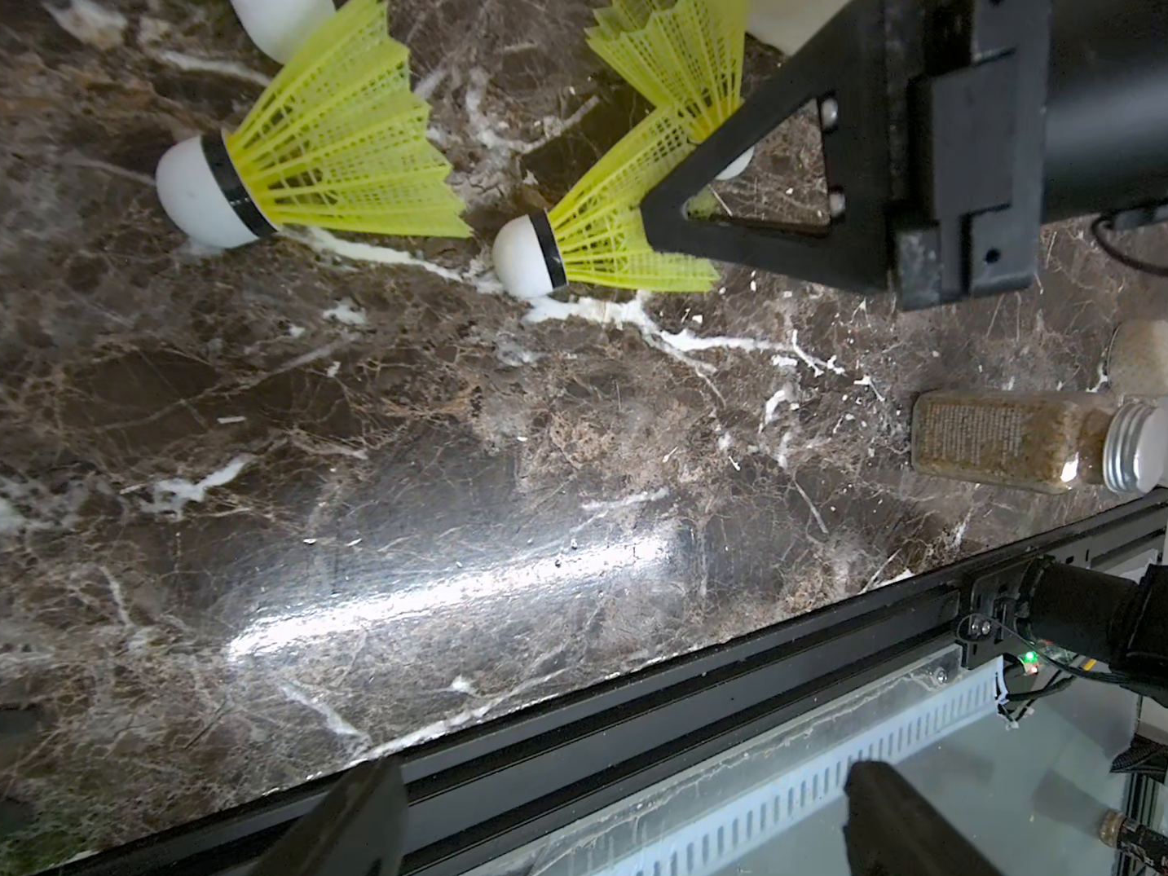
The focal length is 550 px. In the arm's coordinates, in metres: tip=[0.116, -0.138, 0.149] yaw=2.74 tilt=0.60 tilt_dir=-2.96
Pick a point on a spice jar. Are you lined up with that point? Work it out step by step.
Spice jar: at (1045, 443)
Where the gripper would land if lowered vertically: (441, 559)
Error right in the picture ≈ 0.302 m
Error up in the picture ≈ 0.035 m
Picture right, in the arm's axes = (cos(yaw), sin(yaw)) = (cos(2.74), sin(2.74)) = (-0.920, 0.391)
Picture up, in the arm's axes = (-sin(yaw), cos(yaw)) = (-0.391, -0.920)
Move = error right × picture right + error up × picture up = 0.302 × (-0.920, 0.391) + 0.035 × (-0.391, -0.920) = (-0.292, 0.086) m
Goal = tip + move = (0.116, -0.138) + (-0.292, 0.086) = (-0.176, -0.052) m
Distance to move = √((-0.292)² + 0.086²) = 0.304 m
Lined up (within 0.02 m)? 0.304 ≥ 0.02, so no
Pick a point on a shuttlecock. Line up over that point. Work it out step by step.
Shuttlecock: at (328, 158)
Where the gripper would land if lowered vertically: (441, 559)
Error right in the picture ≈ -0.033 m
Error up in the picture ≈ 0.121 m
Picture right, in the arm's axes = (cos(yaw), sin(yaw)) = (cos(2.74), sin(2.74)) = (-0.920, 0.391)
Picture up, in the arm's axes = (-sin(yaw), cos(yaw)) = (-0.391, -0.920)
Move = error right × picture right + error up × picture up = -0.033 × (-0.920, 0.391) + 0.121 × (-0.391, -0.920) = (-0.017, -0.124) m
Goal = tip + move = (0.116, -0.138) + (-0.017, -0.124) = (0.099, -0.262) m
Distance to move = √((-0.017)² + (-0.124)²) = 0.125 m
Lined up already (within 0.02 m)? 0.125 ≥ 0.02, so no
